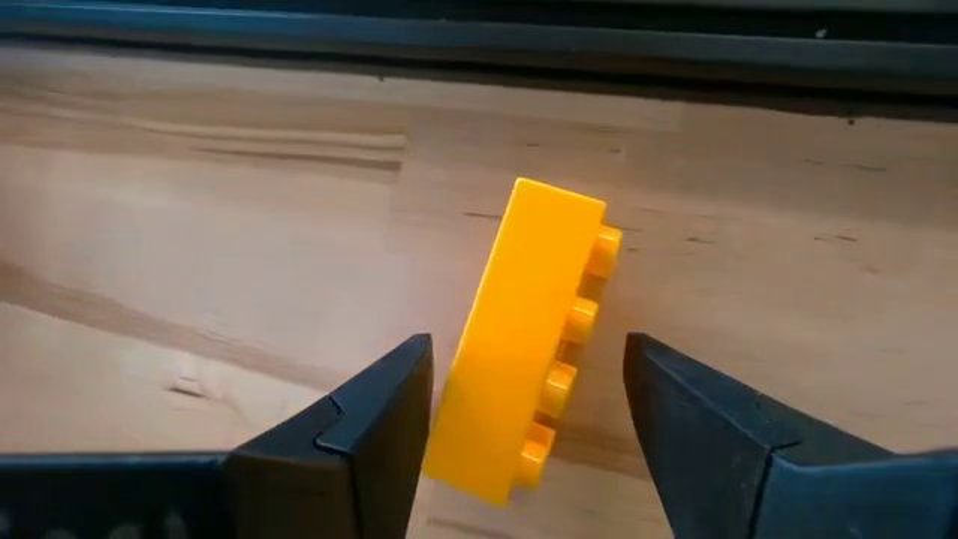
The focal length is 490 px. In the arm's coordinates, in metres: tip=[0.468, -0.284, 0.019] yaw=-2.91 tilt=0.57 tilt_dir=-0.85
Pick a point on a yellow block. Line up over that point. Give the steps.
Yellow block: at (527, 337)
Where the gripper would land: (534, 352)
Error right in the picture ~ 0.001 m
Error up in the picture ~ 0.004 m
Picture right, in the arm's axes = (cos(yaw), sin(yaw)) = (cos(-2.91), sin(-2.91)) = (-0.973, -0.230)
Picture up, in the arm's axes = (-sin(yaw), cos(yaw)) = (0.230, -0.973)
Move = error right * picture right + error up * picture up = 0.001 * (-0.973, -0.230) + 0.004 * (0.230, -0.973) = (0.000, -0.004) m
Goal = tip + move = (0.468, -0.284) + (0.000, -0.004) = (0.468, -0.288) m
Length of the move = sqrt(0.000**2 + (-0.004)**2) = 0.004 m
Lined up before the move (within 0.02 m)? 0.004 < 0.02, so yes
